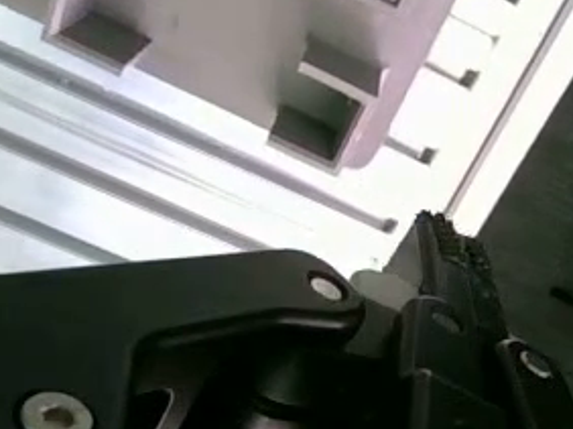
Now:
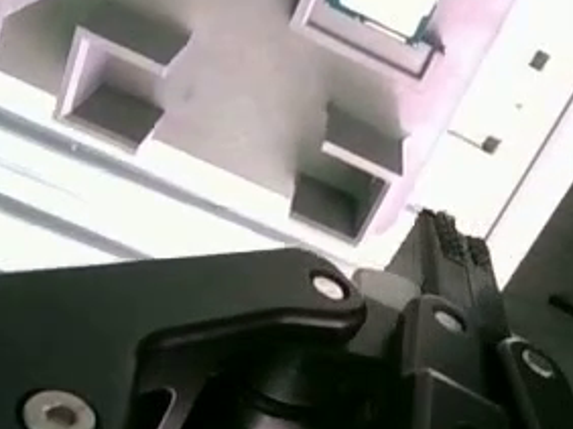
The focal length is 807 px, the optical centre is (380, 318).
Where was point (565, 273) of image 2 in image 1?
[567, 264]
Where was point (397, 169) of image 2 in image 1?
[373, 93]
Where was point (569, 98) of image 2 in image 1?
[544, 31]
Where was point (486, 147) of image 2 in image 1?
[464, 81]
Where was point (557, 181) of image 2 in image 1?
[534, 116]
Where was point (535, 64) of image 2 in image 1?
out of view
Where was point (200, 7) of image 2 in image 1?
out of view
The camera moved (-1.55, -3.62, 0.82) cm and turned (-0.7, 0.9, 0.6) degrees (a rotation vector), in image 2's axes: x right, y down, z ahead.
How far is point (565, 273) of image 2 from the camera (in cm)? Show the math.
In image 1: (567, 264)
Lens distortion: small
Without the rotation = (567, 264) rotated by (0.7, -0.9, -0.6) degrees = (553, 252)
Disparity in y = 252 - 273 = -21 px
Pixels from centre = 252 - 318 = -66 px
Depth = (focal length · move down - pixels from centre · move ahead) / disparity = (807 · (-3.62) - (-66) · 0.82) / (-21) = (-2921.34 - (-54.12)) / (-21) = -2867.22 / (-21) = 136.5 cm
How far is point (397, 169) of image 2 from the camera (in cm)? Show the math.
In image 1: (373, 93)
Lens distortion: small
Without the rotation = (373, 93) rotated by (0.7, -0.9, -0.6) degrees = (358, 82)
Disparity in y = 82 - 169 = -87 px
Pixels from centre = 82 - 318 = -236 px
Depth = (focal length · move down - pixels from centre · move ahead) / disparity = (807 · (-3.62) - (-236) · 0.82) / (-87) = (-2921.34 - (-193.52)) / (-87) = -2727.82 / (-87) = 31.4 cm
